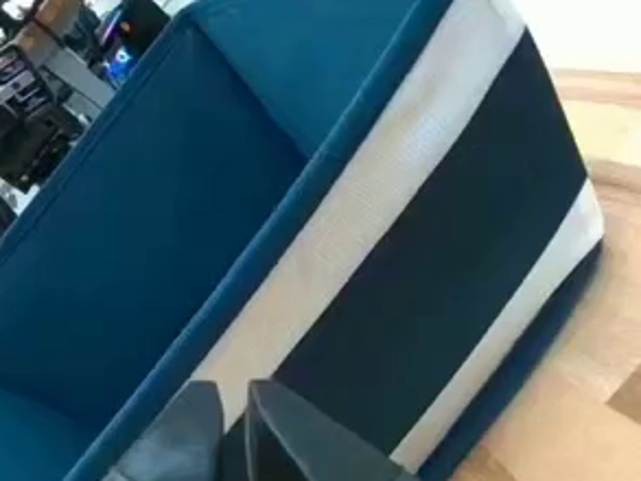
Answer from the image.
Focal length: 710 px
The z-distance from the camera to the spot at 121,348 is 423 mm.
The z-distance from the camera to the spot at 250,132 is 434 mm.
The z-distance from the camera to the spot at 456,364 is 257 mm.
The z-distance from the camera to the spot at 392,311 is 230 mm.
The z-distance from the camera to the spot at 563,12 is 409 mm.
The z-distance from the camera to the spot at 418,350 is 243 mm.
